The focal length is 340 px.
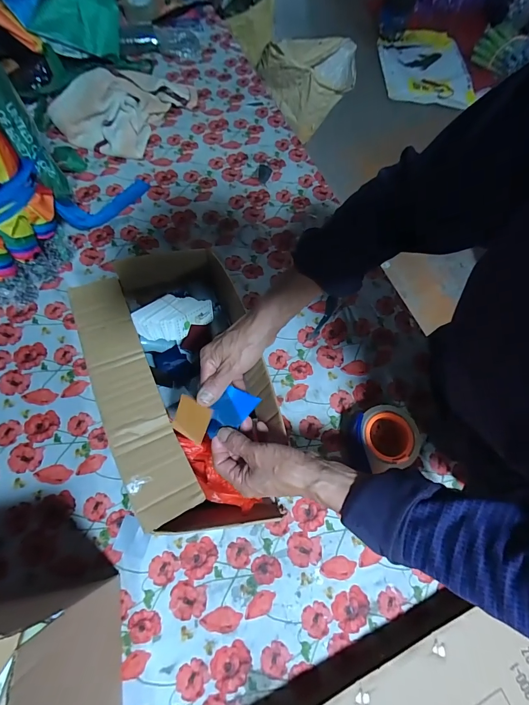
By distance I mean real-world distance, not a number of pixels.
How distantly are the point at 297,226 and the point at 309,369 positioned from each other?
1.096ft

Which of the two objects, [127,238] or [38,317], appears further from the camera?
[127,238]

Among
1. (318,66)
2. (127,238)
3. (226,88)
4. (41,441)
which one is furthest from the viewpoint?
(318,66)

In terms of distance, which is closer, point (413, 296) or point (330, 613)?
point (330, 613)

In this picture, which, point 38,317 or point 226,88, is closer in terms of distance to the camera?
point 38,317

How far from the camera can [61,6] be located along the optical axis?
0.80m

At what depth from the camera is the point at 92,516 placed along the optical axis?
49.8 cm

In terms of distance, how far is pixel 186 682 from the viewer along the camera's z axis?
0.43m

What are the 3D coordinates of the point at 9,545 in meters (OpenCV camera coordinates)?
(-0.365, 0.276, 0.481)

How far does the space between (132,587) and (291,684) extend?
0.793ft

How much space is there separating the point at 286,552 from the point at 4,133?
2.379 feet

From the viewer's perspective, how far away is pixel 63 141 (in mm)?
799

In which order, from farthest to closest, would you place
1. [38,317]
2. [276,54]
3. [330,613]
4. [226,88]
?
[276,54]
[226,88]
[38,317]
[330,613]

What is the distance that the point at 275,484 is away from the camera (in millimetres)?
355

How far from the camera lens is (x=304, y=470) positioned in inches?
13.70

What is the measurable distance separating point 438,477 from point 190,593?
41.5 cm

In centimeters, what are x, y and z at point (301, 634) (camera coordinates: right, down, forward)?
(5.0, 38.2, 45.4)

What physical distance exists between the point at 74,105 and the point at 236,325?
0.73 meters

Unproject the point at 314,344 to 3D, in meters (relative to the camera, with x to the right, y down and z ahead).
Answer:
(0.092, -0.015, 0.620)

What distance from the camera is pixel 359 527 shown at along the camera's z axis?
31.5 centimetres

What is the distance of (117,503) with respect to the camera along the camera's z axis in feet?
1.67

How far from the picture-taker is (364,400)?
585 millimetres

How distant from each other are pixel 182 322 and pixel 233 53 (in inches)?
36.86
